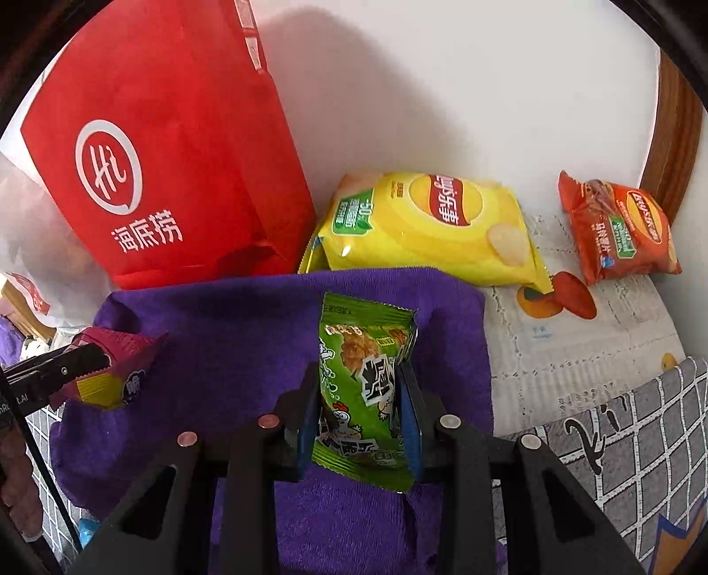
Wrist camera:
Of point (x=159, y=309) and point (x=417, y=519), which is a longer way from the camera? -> Point (x=159, y=309), by depth.
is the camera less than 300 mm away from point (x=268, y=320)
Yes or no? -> Yes.
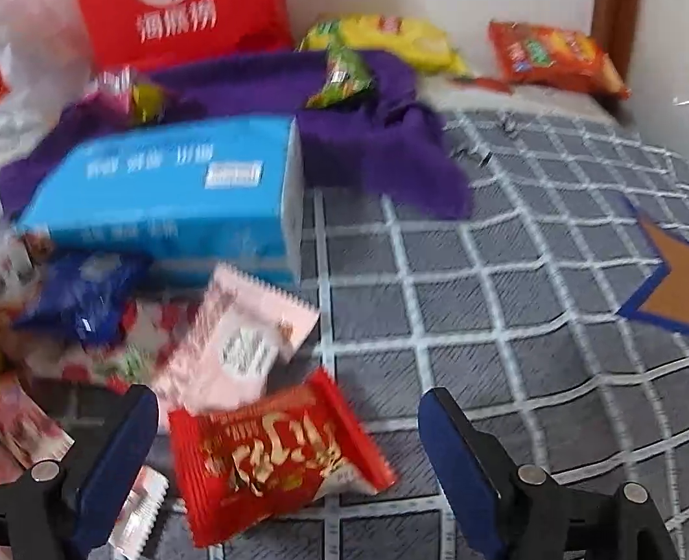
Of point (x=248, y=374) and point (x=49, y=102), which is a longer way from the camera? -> Point (x=49, y=102), by depth.
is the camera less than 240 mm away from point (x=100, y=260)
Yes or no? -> Yes.
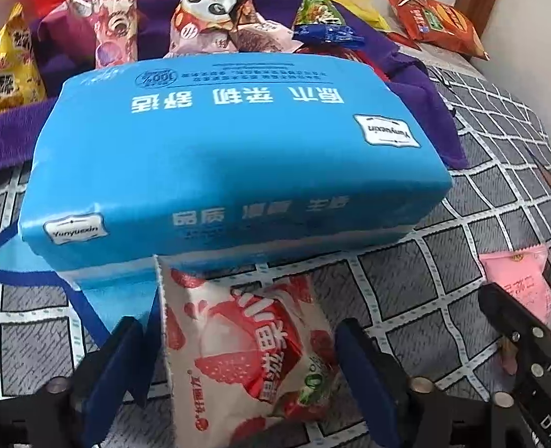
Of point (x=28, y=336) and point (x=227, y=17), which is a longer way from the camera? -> Point (x=227, y=17), by depth.
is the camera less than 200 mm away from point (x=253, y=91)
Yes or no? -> Yes.
